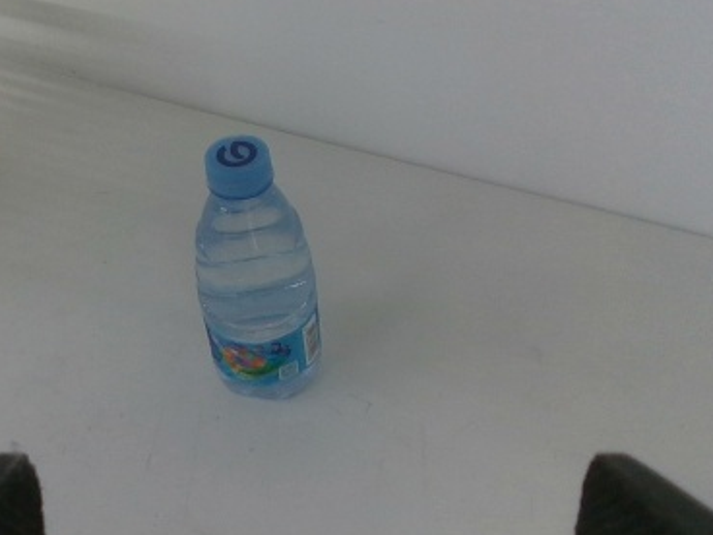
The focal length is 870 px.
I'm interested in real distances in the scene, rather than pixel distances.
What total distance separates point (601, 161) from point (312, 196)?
0.654 feet

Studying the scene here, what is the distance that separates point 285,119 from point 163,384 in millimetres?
270

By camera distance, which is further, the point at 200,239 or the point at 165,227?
the point at 165,227

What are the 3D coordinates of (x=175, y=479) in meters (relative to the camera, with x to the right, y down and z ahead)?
(-0.100, 0.118, 0.477)

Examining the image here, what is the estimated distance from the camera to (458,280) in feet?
1.935

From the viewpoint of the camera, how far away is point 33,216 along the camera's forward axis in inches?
24.45

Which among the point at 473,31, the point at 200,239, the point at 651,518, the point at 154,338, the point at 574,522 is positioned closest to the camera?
the point at 651,518

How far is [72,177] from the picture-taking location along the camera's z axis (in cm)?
65.2

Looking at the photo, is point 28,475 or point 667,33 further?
point 667,33

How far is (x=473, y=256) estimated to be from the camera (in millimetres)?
606

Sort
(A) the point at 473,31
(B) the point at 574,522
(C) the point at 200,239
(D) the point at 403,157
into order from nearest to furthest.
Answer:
(C) the point at 200,239, (B) the point at 574,522, (A) the point at 473,31, (D) the point at 403,157

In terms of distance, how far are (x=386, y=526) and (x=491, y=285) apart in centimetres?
18.9

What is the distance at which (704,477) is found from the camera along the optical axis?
485mm

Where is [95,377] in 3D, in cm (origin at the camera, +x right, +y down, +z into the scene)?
(-15.9, 6.7, 52.3)

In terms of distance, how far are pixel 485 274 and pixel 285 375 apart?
174 millimetres

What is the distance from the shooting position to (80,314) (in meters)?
0.556

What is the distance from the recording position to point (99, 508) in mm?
463

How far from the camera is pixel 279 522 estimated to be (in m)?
0.460

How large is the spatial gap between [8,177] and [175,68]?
163 mm

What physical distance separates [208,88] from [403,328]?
28.5 centimetres

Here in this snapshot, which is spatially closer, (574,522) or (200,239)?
(200,239)

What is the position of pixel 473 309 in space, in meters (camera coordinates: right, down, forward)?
(0.074, 0.027, 0.571)

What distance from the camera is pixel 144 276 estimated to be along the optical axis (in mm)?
582
